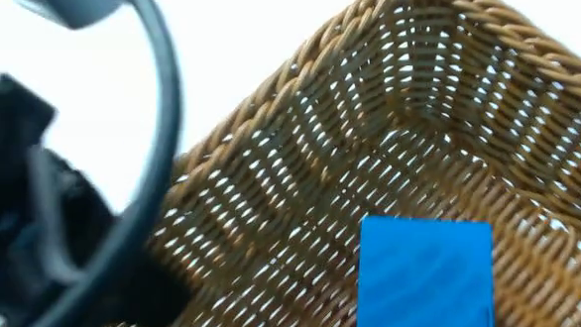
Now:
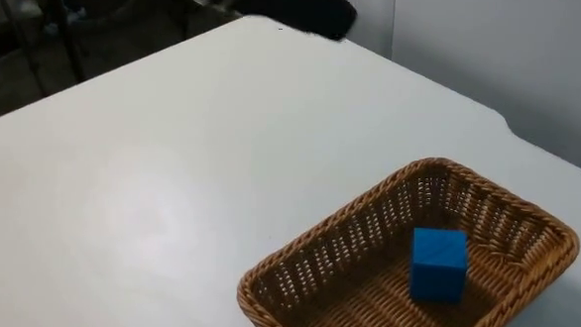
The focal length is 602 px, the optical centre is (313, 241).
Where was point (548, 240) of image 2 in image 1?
out of view
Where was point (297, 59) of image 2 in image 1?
out of view
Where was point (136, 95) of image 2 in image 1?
out of view
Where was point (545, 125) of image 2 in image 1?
out of view
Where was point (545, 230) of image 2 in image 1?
out of view
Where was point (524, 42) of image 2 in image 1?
out of view
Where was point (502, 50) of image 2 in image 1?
out of view
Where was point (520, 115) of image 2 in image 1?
out of view
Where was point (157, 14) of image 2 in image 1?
out of view
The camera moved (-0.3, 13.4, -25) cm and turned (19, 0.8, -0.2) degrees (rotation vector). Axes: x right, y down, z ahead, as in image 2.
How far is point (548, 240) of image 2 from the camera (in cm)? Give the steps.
In image 1: out of view, so can't triangulate
Estimated depth ≈ 61.5 cm
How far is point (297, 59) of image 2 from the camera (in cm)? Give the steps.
In image 1: out of view, so can't triangulate
Estimated depth ≈ 97.6 cm
